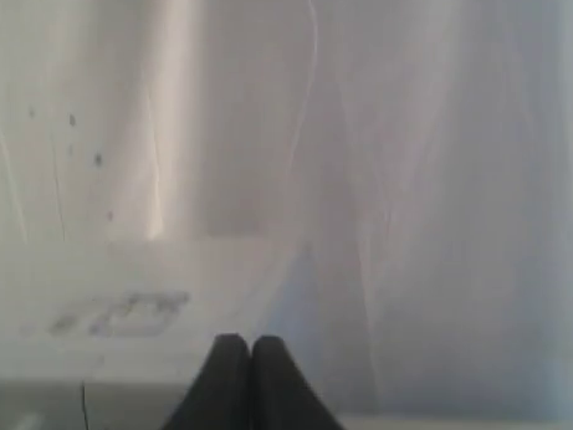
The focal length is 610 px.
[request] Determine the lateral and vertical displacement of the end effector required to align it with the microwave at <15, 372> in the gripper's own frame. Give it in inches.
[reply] 4.8 in to the left / 5.0 in down
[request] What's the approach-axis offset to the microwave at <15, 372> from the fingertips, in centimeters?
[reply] 18.9 cm
